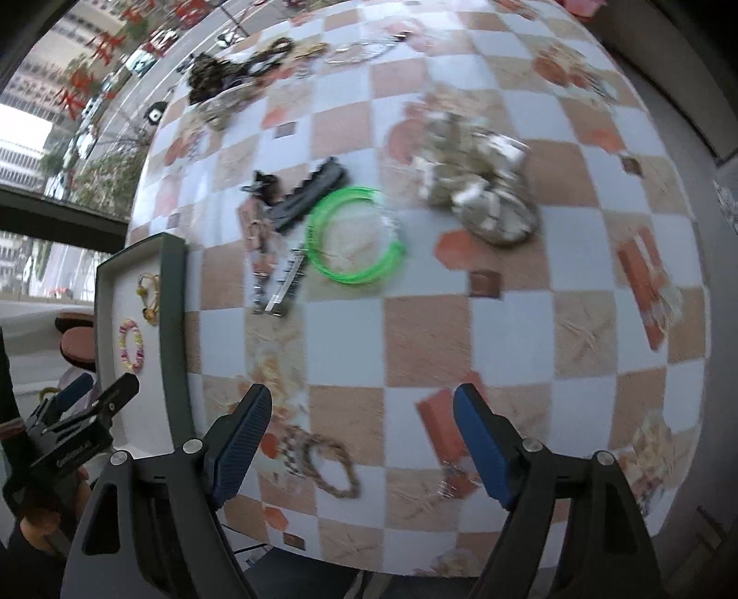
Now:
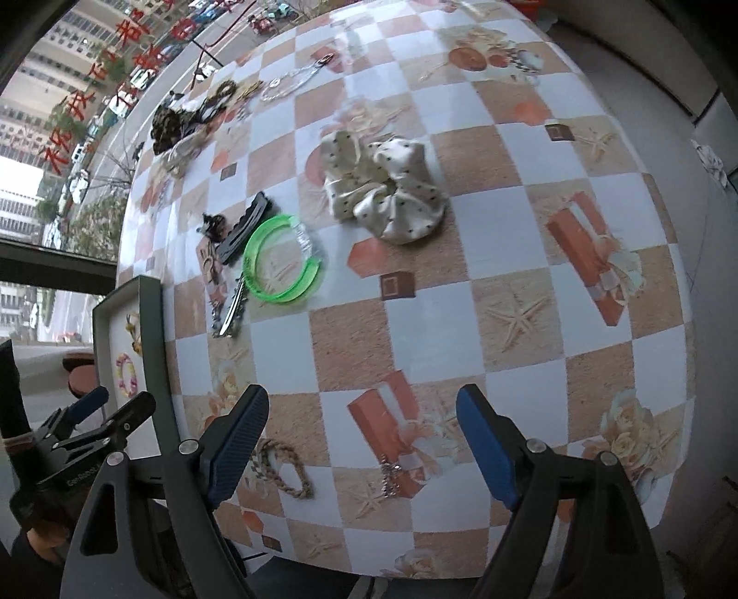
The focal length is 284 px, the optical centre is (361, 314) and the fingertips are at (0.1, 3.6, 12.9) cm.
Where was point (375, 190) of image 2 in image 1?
[480, 183]
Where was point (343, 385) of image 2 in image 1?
[413, 382]
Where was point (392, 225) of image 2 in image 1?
[493, 223]
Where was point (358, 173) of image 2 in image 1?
[461, 160]
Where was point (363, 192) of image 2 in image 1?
[463, 181]
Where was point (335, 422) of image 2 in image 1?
[398, 420]
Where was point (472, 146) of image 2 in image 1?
[558, 160]
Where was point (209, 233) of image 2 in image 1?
[259, 194]
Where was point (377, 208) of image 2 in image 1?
[480, 202]
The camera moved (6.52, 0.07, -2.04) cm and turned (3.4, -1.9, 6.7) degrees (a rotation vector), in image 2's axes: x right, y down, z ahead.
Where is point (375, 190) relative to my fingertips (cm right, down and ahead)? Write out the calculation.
In image 1: (480, 183)
Lens distortion: too large to triangulate
Depth by eye ~ 18.9 cm
Right of the camera ~ 1.0 cm
Down from the camera ~ -8.8 cm
From the fingertips = (right, down, depth) - fingertips = (1.0, -8.8, 18.9) - (0.1, 3.6, 12.9) = (0.9, -12.4, 6.0) cm
Between the fingers? no
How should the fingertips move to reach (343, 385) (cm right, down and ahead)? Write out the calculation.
In image 1: (413, 382)
Lens distortion: small
Without the rotation = (413, 382) rotated by (-3.4, 1.9, -6.7) degrees = (432, 393)
Shift in x = 432 - 343 = 89 px
Pixels from centre = 432 - 361 = 71 px
Depth = (focal length * move right - pixels from centre * move ahead) / shift = (284 * 6.52 - 71 * (-2.04)) / 89 = (1851.68 - (-144.84)) / 89 = 1996.52 / 89 = 22.4 cm
Right of the camera ~ -1.5 cm
Down from the camera ~ 5.8 cm
From the fingertips = (right, down, depth) - fingertips = (-1.5, 5.8, 22.4) - (0.1, 3.6, 12.9) = (-1.6, 2.2, 9.5) cm
Between the fingers? no
